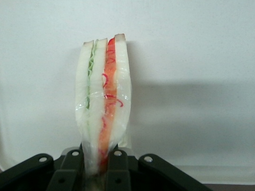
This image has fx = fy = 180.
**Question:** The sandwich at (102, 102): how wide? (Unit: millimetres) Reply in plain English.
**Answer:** The sandwich at (102, 102) is roughly 43 mm across.

